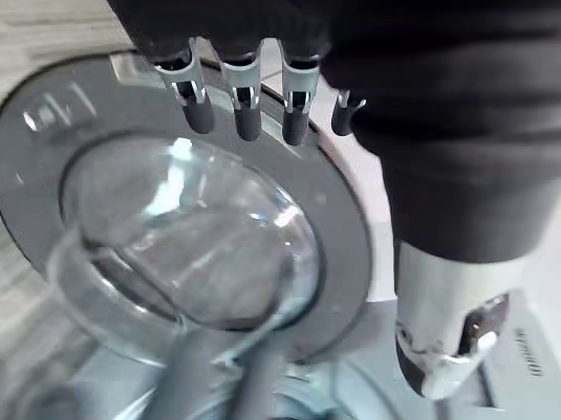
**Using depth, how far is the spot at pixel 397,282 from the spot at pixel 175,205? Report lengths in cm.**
21.7 centimeters

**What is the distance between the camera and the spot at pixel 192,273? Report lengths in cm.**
30.4 centimeters

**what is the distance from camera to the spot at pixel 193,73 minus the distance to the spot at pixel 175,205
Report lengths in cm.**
-13.8 centimeters

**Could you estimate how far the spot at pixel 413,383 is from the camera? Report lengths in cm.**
9.7 centimeters

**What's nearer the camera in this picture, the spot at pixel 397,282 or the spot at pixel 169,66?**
the spot at pixel 397,282

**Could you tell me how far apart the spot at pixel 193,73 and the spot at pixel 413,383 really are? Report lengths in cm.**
13.5 centimeters

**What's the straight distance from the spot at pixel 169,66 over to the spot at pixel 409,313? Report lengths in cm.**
11.4 centimeters

